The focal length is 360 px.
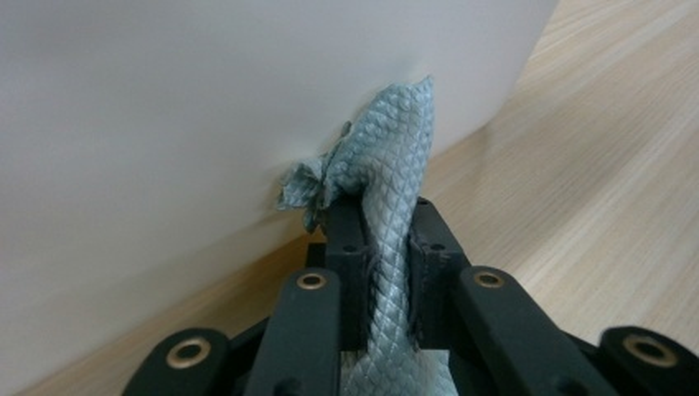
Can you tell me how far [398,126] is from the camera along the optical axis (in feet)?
0.31

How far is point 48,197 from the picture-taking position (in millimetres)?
75

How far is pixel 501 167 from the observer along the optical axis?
16.6 cm

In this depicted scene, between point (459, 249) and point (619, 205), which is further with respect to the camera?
point (619, 205)

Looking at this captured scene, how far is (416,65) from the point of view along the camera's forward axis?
9.7 centimetres

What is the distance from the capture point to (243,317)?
124mm

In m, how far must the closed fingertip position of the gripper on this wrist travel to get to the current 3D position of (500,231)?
0.06

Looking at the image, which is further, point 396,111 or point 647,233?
point 647,233

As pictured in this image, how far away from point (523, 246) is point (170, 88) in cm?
13.3

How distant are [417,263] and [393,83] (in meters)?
0.05

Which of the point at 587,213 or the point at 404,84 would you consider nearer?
the point at 404,84

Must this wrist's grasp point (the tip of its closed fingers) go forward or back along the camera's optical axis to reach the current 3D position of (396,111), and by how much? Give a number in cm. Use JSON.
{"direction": "back", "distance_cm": 1.9}

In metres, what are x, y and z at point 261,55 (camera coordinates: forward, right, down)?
(0.080, -0.020, -0.032)

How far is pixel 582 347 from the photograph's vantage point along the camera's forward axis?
0.06 metres

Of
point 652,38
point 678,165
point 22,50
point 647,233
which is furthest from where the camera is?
point 652,38

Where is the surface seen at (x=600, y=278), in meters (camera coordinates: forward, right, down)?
(0.135, 0.095, 0.030)

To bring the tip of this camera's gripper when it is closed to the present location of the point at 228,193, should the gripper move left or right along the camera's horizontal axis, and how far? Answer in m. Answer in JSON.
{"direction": "left", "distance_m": 0.039}

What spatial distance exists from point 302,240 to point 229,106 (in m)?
0.06

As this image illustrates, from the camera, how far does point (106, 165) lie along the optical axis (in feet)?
0.26

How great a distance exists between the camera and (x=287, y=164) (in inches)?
3.59

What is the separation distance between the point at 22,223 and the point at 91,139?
24 millimetres

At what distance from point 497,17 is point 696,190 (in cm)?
12.5

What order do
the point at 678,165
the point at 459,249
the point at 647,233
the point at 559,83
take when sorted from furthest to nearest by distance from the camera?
1. the point at 559,83
2. the point at 678,165
3. the point at 647,233
4. the point at 459,249

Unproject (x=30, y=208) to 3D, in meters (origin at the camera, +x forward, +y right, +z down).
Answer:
(0.074, -0.067, 0.002)

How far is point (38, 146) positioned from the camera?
6.7cm

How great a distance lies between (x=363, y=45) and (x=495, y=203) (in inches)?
4.02

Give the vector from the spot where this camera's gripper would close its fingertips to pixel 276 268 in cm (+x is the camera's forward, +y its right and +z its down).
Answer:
(1.4, -3.6, 1.7)
